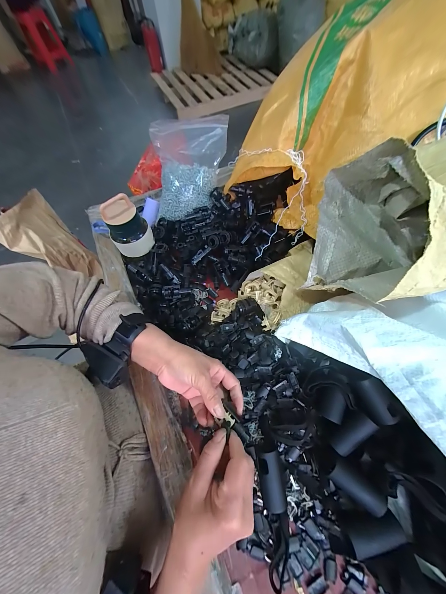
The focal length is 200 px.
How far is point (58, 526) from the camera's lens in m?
0.14

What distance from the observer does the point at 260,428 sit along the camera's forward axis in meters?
0.29

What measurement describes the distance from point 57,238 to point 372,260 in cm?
94.8

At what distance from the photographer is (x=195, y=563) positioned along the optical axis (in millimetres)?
174

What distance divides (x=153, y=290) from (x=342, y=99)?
45.9 cm

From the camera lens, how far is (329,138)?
0.35 m

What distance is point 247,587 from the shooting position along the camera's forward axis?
233 millimetres

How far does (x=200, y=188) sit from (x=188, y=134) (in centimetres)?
10.3

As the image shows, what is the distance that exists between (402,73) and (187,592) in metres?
0.64

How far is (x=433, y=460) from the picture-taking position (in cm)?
22.3

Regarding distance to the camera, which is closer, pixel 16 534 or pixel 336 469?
pixel 16 534

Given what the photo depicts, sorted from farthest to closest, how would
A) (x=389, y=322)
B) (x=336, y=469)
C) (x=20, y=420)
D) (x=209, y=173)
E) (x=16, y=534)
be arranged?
(x=209, y=173) → (x=336, y=469) → (x=389, y=322) → (x=20, y=420) → (x=16, y=534)

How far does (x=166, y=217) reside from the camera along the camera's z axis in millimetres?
432

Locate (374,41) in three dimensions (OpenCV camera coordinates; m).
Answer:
(0.211, -0.356, 0.274)

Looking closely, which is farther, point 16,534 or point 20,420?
point 20,420

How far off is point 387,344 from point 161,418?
0.31 meters

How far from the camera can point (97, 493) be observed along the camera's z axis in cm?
17.7

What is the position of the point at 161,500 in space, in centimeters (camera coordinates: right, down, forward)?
(-8.1, 27.0, 26.1)

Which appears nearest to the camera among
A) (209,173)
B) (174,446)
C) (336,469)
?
(336,469)

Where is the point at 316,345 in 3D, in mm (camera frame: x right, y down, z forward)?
(132, 69, 277)

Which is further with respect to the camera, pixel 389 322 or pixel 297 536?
pixel 297 536

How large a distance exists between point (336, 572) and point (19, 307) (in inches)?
18.74

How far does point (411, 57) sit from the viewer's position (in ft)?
0.88
